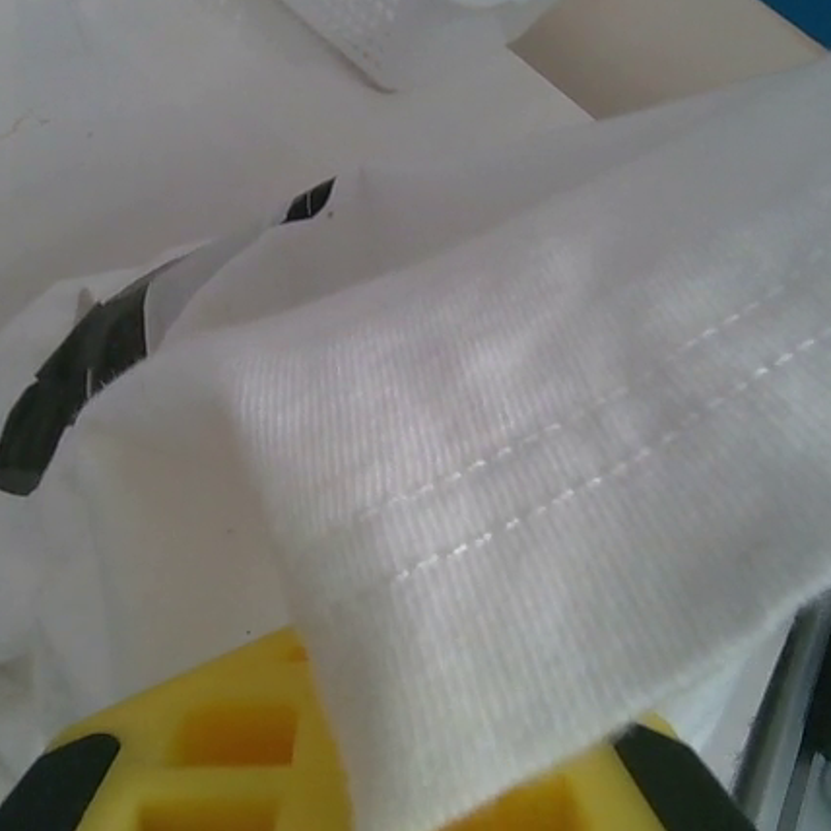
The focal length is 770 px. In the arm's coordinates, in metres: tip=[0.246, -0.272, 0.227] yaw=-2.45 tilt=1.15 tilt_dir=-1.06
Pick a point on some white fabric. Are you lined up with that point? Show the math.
White fabric: pixel (668, 342)
Where the gripper would land, going straight down: (365, 650)
Error right in the image: about 0.008 m
Error up in the image: about 0.010 m
Image right, in the arm's axes = (cos(yaw), sin(yaw)) = (cos(-2.45), sin(-2.45)) = (-0.770, -0.638)
Image up, in the arm's axes = (-sin(yaw), cos(yaw)) = (0.638, -0.770)
Move = error right * image right + error up * image up = 0.008 * (-0.770, -0.638) + 0.010 * (0.638, -0.770) = (0.000, -0.013) m
Goal = tip + move = (0.246, -0.272) + (0.000, -0.013) = (0.246, -0.285) m
Length of the move = sqrt(0.000^2 + (-0.013)^2) = 0.013 m
Lined up (within 0.02 m)? 0.013 < 0.02, so yes
